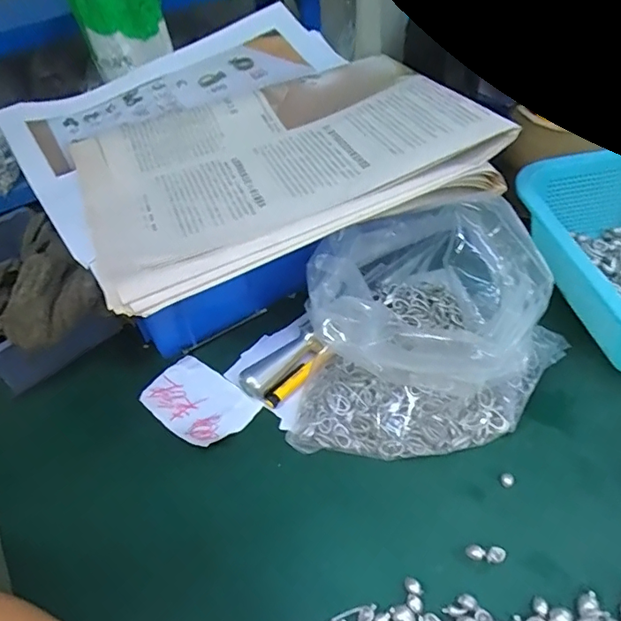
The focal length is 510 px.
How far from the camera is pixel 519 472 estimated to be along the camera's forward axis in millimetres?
315

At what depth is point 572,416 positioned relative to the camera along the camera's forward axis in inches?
13.31

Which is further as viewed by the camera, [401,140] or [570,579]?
[401,140]

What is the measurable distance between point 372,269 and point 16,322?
25.1 cm

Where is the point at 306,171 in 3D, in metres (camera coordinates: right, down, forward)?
(-0.003, -0.096, 0.352)

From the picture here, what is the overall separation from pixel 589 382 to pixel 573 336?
0.137 feet

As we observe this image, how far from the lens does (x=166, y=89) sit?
1.474 ft

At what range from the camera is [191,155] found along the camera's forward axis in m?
0.384

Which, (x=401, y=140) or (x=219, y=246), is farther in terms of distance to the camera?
(x=401, y=140)

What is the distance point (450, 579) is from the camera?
0.911 feet

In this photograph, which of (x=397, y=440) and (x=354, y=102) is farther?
(x=354, y=102)

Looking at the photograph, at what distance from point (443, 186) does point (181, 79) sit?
0.878ft

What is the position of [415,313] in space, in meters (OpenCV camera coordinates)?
(0.071, 0.002, 0.347)

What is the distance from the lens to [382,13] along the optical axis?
43.8 centimetres

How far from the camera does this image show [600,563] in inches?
11.01

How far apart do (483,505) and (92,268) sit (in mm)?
284

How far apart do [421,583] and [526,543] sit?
0.212 feet

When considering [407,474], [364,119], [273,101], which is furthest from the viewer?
[273,101]

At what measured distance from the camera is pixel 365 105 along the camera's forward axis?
39.6 centimetres

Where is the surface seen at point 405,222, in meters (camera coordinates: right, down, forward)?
(0.069, -0.065, 0.375)

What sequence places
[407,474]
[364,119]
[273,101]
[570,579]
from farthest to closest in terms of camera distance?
[273,101]
[364,119]
[407,474]
[570,579]

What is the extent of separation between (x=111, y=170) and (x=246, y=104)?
12.4cm

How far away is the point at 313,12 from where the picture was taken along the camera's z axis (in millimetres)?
1693
